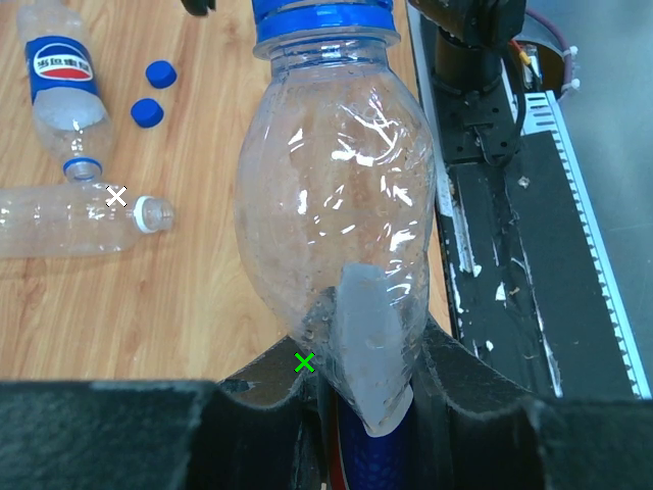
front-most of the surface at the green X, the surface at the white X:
the surface at the green X
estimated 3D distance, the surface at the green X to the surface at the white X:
349 mm
